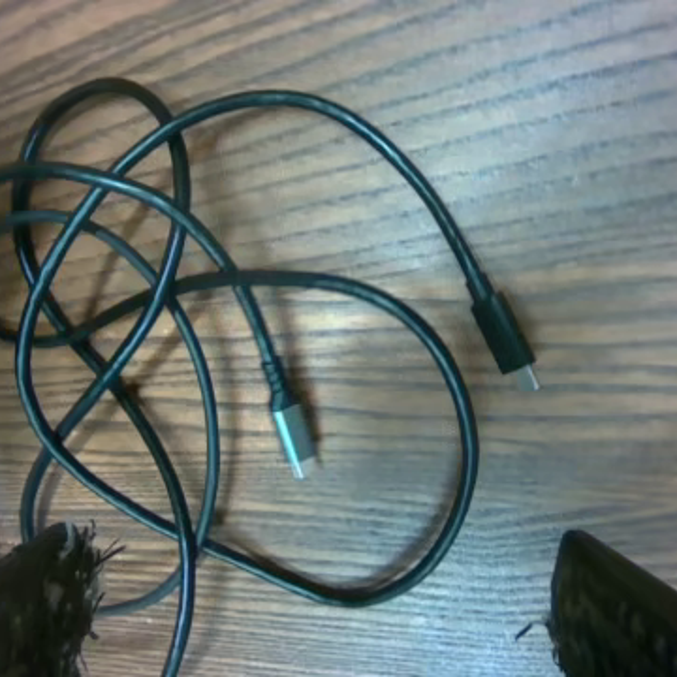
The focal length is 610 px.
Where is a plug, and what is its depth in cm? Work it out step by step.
Pixel: (501, 330)
Opposite edges: (484, 298), (530, 390)
Span in pixels = sqrt((530 - 484)^2 + (390 - 298)^2) = 103 px
Actual span: about 3.2 cm
Distance from the camera = focal length * actual span / span in pixels = 610 * 3.2 / 103 = 19.0 cm
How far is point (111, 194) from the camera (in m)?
0.211
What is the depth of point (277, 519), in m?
0.211
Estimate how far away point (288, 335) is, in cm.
20.1
